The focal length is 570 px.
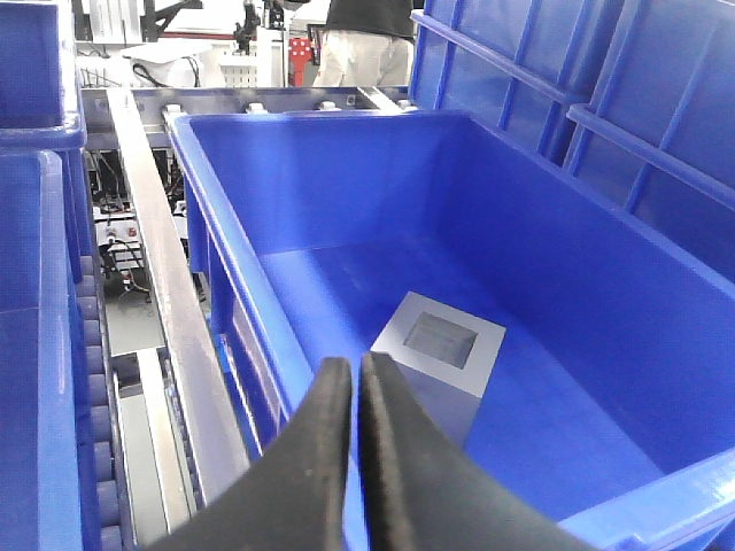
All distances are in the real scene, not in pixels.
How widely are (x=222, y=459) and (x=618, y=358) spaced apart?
0.35m

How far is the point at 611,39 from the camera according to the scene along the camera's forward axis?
2.297 feet

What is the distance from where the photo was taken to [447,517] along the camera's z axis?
0.211 feet

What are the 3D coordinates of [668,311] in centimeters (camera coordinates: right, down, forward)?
(25.4, 5.0, 45.6)

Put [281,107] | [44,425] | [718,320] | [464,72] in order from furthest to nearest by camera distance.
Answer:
[281,107] > [464,72] > [718,320] > [44,425]

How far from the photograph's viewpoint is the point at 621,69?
669 millimetres

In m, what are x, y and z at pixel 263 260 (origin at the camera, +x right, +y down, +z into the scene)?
(-0.100, 0.012, 0.640)

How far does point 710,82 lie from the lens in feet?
1.88

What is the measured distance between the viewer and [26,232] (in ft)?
1.57

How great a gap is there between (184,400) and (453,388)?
0.681 ft

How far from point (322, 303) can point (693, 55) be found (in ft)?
1.51

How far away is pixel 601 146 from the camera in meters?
0.70

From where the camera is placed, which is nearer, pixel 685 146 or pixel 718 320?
pixel 718 320

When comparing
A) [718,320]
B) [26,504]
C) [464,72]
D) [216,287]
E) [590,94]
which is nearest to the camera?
[26,504]

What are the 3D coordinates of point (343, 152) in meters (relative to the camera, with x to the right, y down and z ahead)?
(-0.009, -0.106, 0.616)

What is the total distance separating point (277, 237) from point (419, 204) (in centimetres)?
18.3

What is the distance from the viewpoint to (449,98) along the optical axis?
3.356 feet

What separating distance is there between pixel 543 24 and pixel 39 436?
767 mm

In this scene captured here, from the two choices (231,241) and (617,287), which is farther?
(617,287)

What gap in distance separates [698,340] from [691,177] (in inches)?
9.19

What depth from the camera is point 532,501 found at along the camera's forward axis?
435 millimetres

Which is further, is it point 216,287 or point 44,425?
point 216,287

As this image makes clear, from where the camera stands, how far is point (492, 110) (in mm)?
924
